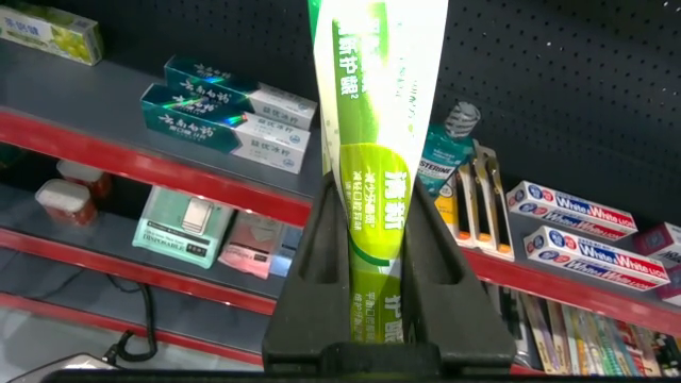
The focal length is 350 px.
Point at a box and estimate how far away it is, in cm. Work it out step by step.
Location: (185, 116)
Opposite edges: (141, 101), (303, 153)
Apparent span = sqrt((303 - 141)^2 + (153 - 101)^2) = 170 px
True span: about 21.2 cm
Distance = focal length * true span / apparent span = 350 * 21.2 / 170 = 43.6 cm
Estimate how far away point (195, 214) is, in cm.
79.1
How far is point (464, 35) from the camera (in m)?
0.579
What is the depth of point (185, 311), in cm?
113.8
